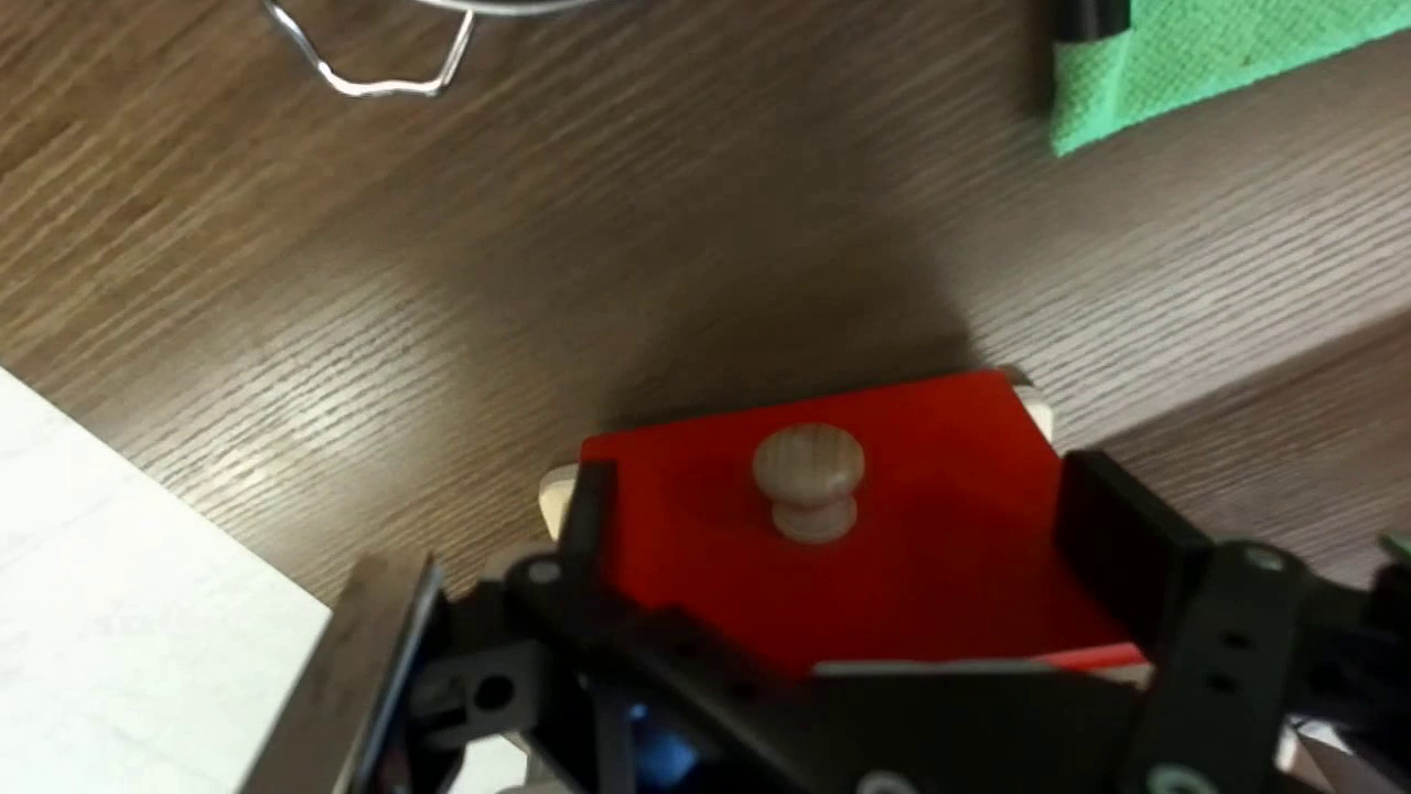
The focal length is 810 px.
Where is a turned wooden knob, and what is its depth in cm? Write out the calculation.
Position in the image: (810, 467)
Edges: (808, 424), (808, 543)
Apparent size = 543 - 424 = 119 px
Physical size ≈ 2.8 cm
Depth = focal length * physical size / apparent size = 810 * 2.8 / 119 = 19.1 cm
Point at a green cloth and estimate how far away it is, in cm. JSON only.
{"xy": [1197, 47], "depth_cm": 16.9}
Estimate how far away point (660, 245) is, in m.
0.20
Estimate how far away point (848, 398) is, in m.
0.22
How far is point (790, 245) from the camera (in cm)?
20.3
